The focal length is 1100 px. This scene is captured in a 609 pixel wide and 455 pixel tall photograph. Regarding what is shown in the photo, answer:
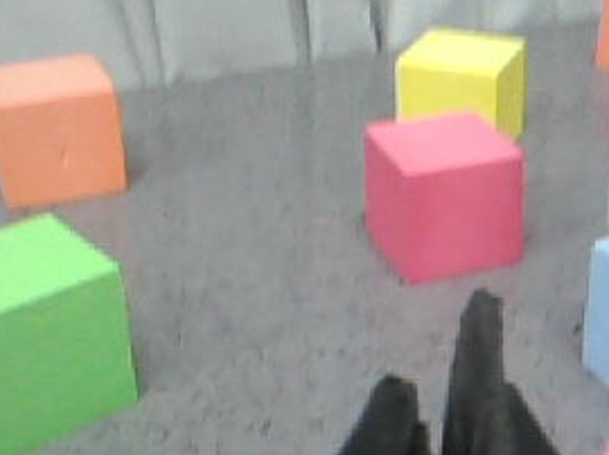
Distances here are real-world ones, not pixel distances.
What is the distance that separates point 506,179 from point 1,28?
1.231 feet

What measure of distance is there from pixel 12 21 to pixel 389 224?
32.8 centimetres

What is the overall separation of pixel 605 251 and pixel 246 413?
0.158m

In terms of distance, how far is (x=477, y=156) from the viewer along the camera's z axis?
517mm

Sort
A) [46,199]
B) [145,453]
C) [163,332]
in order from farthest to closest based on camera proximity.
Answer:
[46,199], [163,332], [145,453]

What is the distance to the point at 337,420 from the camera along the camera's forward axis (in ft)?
1.452

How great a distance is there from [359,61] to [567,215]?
0.903 ft

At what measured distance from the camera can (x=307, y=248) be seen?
56.9 centimetres

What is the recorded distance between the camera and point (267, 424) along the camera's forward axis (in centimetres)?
44.2

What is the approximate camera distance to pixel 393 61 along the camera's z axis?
32.05 inches

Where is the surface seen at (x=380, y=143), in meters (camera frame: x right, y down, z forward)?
(0.036, -0.041, 0.535)

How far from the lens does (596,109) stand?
2.369ft

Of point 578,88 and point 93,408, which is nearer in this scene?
point 93,408

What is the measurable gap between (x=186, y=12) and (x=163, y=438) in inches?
15.84

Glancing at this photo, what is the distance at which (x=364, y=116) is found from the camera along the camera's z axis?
28.51 inches

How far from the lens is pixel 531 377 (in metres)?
0.462

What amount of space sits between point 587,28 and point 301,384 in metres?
0.519

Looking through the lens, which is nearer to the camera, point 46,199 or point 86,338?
point 86,338

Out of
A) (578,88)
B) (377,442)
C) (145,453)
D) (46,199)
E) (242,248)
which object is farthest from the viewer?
(578,88)

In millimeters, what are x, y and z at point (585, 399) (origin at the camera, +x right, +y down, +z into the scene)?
(115, 71, 445)

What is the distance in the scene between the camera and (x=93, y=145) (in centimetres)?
61.7

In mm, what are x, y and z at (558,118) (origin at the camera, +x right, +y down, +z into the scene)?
(165, -72, 709)

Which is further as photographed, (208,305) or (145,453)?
(208,305)
